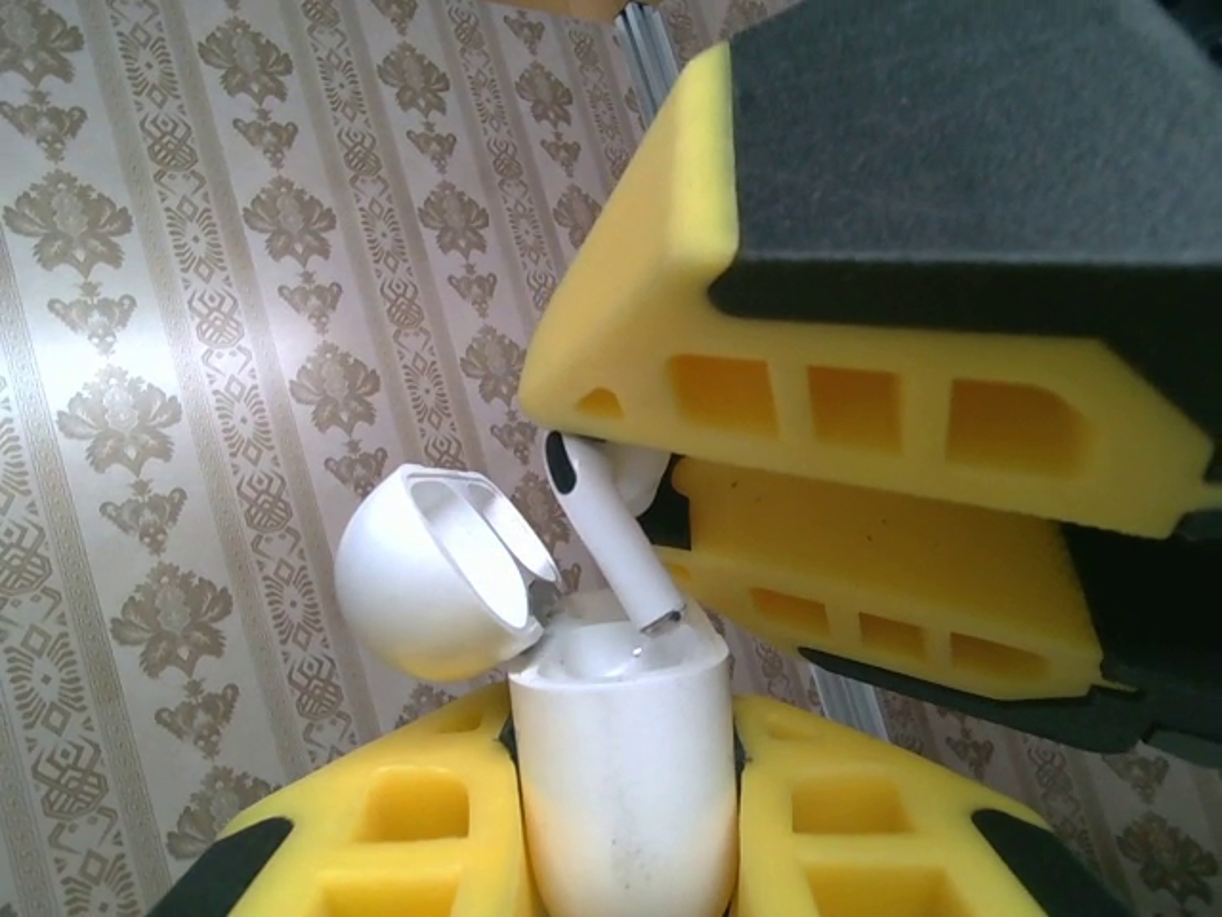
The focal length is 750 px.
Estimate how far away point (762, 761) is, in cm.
7.4
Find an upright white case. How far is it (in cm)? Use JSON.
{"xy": [621, 755], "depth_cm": 6.5}
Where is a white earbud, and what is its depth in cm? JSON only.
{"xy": [615, 547], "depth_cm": 8.0}
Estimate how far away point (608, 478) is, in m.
0.082
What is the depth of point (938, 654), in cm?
8.7
